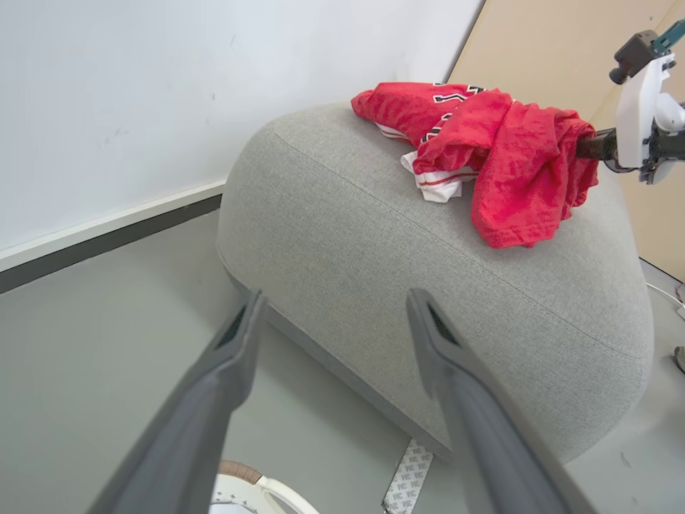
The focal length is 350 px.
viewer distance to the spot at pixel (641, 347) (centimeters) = 35.3
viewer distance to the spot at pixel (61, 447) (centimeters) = 37.3
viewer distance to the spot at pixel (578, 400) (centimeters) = 34.3
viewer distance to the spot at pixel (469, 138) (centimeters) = 34.9
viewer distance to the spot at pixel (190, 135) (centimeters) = 63.2
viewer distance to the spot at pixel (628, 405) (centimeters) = 34.8
